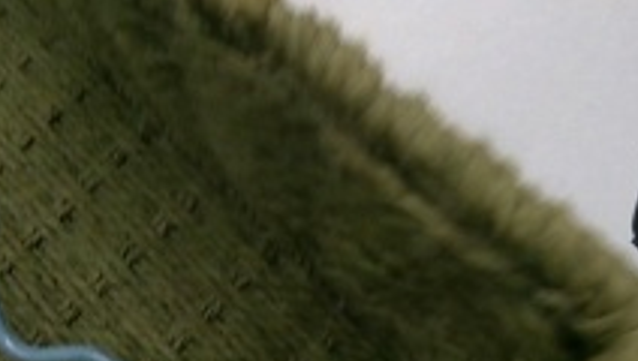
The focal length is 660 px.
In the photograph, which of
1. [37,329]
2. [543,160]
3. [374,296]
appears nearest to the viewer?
[374,296]

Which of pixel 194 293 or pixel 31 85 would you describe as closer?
pixel 194 293

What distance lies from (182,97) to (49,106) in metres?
0.096

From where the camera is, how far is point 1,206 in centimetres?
18.7

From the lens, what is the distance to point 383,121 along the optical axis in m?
0.066

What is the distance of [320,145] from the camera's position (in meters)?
0.083

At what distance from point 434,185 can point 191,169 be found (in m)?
0.136

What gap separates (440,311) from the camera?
9.5cm

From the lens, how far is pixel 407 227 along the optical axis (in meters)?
0.076

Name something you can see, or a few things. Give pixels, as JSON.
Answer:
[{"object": "hanger", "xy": [13, 353]}]

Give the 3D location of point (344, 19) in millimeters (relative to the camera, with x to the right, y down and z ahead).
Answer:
(8, -53, 215)

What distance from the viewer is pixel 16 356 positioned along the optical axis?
169 millimetres

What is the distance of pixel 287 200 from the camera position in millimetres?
121

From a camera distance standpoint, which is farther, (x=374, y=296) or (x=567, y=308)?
(x=374, y=296)

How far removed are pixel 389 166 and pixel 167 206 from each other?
129 mm

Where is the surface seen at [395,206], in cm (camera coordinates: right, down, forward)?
(0.8, 0.3, 7.3)

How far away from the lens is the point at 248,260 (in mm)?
181

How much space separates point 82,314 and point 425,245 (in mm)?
128
